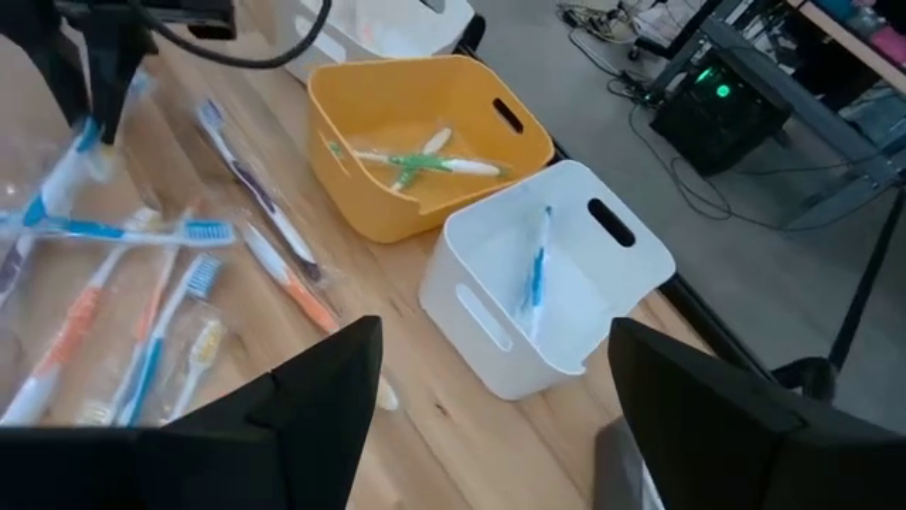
Would the blue-and-white toothbrush near [200, 276] need to be nudged right or left to be horizontally centred in the image?
=> right
To get to the orange bin near [385, 104], what vertical direction in the photo does the white bin near [605, 274] need to move in?
=> up
With the orange bin near [385, 104] as the goal, is the required motion of the white bin near [605, 274] to the left or to the right in the image?
=> left
Moving the blue-and-white toothbrush near [200, 276] so it sits at the white bin near [605, 274]: farther from the camera, or closer to the camera?
=> farther
If someone slid the orange bin near [385, 104] over to the blue-and-white toothbrush near [200, 276], would it travel up or down in the frame?
=> down
Suppose the blue-and-white toothbrush near [200, 276] doesn't move. Would the orange bin near [385, 104] have to travel farther from the camera or closer to the camera to reach it?
=> closer
